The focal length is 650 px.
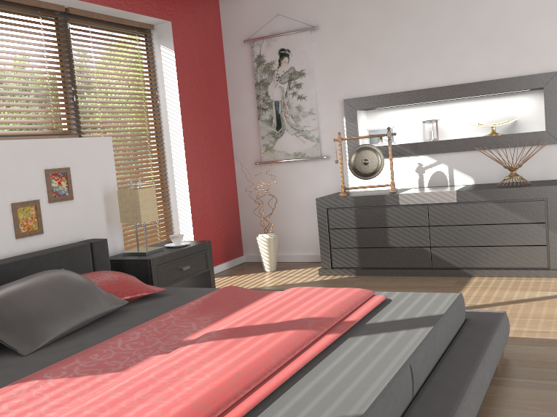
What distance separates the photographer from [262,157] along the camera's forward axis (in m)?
5.79

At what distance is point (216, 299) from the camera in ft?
9.69

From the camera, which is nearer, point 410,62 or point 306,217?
point 410,62

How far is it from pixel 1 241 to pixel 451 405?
2512 mm

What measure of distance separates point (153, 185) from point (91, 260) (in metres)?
1.53

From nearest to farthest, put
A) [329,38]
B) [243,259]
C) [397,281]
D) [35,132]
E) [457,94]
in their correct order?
[35,132], [397,281], [457,94], [329,38], [243,259]

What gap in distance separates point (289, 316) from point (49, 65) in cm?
271

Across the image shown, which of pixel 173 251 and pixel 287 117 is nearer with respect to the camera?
pixel 173 251

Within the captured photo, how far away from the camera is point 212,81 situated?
223 inches

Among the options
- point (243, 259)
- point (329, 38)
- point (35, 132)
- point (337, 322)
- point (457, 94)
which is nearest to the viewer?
point (337, 322)

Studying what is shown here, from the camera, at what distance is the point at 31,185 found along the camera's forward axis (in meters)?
3.62

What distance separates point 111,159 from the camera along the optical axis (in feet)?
14.0

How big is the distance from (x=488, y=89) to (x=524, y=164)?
0.62 m

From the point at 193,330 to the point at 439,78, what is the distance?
3.36 m

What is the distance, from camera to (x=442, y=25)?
16.5 feet

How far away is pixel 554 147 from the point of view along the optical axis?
15.7ft

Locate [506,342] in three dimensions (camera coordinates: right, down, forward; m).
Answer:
(1.00, 0.59, 2.90)

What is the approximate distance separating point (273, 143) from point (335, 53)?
93 centimetres

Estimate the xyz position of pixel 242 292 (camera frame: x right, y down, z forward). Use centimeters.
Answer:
(-17, 40, 308)

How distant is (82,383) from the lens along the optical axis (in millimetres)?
1976

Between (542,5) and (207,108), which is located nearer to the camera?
(542,5)

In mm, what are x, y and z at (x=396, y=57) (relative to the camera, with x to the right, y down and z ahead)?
(933, -1199, 5196)

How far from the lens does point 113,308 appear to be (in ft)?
9.69
